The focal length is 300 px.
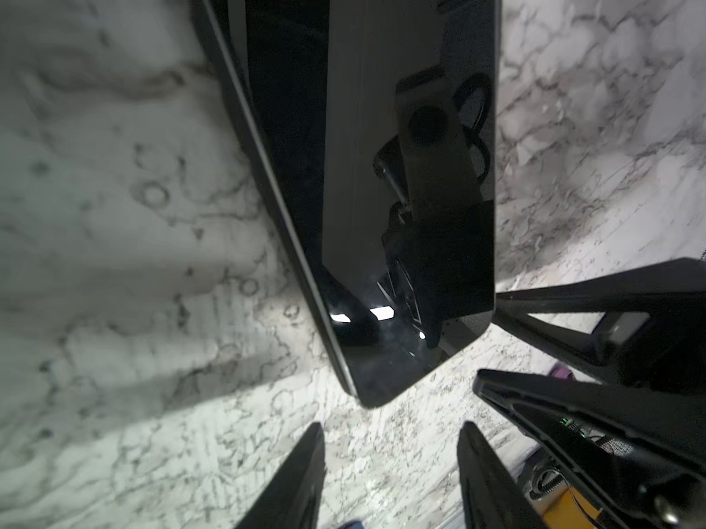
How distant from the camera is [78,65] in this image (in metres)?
0.060

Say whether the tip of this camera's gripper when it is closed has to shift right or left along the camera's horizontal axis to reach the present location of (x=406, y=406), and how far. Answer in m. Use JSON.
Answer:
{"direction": "right", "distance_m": 0.018}

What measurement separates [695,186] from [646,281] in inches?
10.91

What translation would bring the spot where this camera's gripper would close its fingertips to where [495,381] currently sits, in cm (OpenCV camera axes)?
(4.2, -1.2, 1.1)

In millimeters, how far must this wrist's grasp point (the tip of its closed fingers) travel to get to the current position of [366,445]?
69

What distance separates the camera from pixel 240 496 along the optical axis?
0.122m

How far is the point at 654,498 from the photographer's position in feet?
0.280

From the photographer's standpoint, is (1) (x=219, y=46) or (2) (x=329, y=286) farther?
(2) (x=329, y=286)

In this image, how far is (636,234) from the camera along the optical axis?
220 millimetres

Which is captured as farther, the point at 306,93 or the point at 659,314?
the point at 659,314

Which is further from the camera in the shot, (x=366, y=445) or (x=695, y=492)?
(x=366, y=445)

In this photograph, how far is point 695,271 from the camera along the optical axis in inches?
3.71

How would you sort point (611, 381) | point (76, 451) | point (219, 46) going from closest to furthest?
1. point (219, 46)
2. point (76, 451)
3. point (611, 381)

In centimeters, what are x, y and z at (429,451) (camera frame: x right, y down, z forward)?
(5.1, 11.6, 18.9)

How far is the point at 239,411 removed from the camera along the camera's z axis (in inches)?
4.17

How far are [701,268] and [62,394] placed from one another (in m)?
0.201

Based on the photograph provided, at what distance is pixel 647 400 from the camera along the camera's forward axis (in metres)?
0.077

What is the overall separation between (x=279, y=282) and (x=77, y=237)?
0.144 feet

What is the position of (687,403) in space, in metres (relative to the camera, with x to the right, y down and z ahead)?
(0.096, 0.037, 0.072)

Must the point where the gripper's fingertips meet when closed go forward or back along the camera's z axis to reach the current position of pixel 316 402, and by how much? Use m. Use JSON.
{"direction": "forward", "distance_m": 0.029}

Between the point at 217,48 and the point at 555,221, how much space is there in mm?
169

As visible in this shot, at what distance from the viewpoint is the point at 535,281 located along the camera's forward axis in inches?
6.65

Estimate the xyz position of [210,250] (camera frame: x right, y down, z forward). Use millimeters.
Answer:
(-36, -3, 82)

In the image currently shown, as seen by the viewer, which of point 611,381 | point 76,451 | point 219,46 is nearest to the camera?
point 219,46

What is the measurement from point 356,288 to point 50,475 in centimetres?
9.1

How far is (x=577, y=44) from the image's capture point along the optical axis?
4.37 inches
